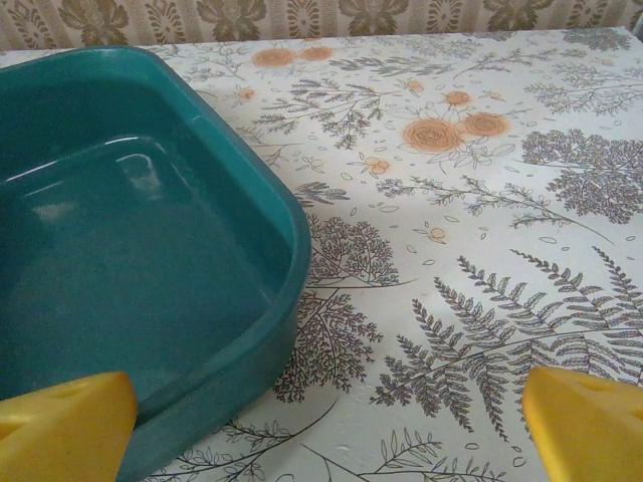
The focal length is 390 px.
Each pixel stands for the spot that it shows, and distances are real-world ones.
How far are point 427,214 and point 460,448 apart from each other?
124 millimetres

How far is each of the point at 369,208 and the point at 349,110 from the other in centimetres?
10.6

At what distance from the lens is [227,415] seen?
0.14 metres

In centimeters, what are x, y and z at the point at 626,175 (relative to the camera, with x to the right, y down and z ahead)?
(18.9, -4.1, 24.2)

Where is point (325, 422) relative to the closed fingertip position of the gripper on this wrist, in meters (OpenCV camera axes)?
(-0.001, 0.037, 0.063)

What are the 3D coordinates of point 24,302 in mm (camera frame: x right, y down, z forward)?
(-152, 31, 196)

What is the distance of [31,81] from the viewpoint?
237mm

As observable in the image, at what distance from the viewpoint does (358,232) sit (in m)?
0.22

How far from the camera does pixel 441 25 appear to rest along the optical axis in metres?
0.40

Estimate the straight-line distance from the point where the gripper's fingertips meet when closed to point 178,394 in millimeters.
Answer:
40

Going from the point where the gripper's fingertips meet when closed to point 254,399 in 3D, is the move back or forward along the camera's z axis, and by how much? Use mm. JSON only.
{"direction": "forward", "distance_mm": 58}

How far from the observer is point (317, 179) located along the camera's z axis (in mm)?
252

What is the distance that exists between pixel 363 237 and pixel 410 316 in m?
0.05

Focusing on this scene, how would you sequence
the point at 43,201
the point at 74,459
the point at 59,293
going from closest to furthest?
the point at 74,459 < the point at 59,293 < the point at 43,201

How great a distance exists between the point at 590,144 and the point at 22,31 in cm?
54.0

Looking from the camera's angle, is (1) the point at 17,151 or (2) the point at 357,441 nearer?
(2) the point at 357,441

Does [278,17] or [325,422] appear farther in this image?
[278,17]

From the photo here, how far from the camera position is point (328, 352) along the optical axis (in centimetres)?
17.6

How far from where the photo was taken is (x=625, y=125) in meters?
0.28

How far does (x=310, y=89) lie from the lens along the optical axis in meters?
0.33

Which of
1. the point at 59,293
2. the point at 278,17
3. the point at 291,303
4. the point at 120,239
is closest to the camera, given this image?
the point at 291,303

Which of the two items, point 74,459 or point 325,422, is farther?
point 325,422

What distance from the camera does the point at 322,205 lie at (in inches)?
9.33

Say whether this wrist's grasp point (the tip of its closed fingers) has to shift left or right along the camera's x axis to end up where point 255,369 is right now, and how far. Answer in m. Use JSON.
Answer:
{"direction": "left", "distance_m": 0.024}

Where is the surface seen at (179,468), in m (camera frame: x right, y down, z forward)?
(-0.055, 0.087, 0.148)

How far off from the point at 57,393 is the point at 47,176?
9.11 inches

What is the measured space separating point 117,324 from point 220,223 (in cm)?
7.4
